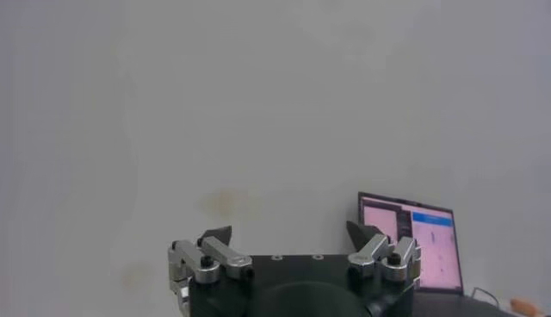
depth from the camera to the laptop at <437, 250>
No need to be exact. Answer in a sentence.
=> Along the camera's viewing axis, the laptop at <437, 250> is 33 in out.
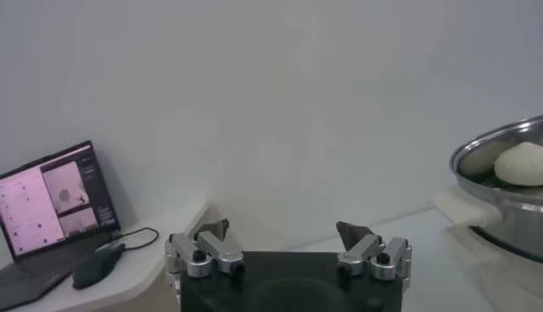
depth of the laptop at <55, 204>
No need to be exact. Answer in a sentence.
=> Along the camera's viewing axis, the laptop at <55, 204> is 30 in out.
